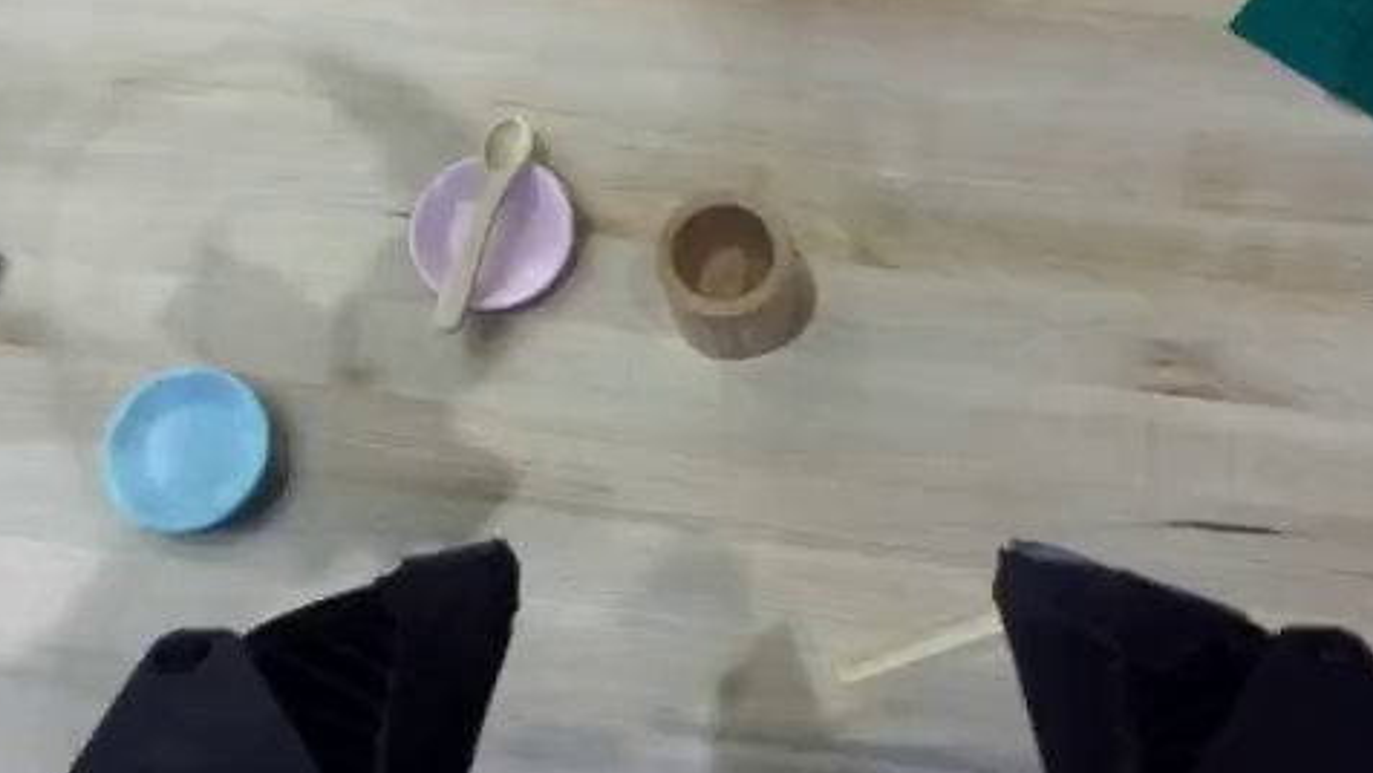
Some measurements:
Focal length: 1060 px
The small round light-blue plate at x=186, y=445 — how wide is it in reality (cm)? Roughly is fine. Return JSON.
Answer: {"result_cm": 8}
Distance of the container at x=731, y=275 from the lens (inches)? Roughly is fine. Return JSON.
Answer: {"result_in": 19}
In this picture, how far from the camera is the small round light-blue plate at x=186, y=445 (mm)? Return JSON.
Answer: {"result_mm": 498}
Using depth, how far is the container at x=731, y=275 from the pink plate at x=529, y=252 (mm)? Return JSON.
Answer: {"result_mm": 101}
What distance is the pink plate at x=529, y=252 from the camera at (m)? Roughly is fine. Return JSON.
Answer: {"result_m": 0.50}
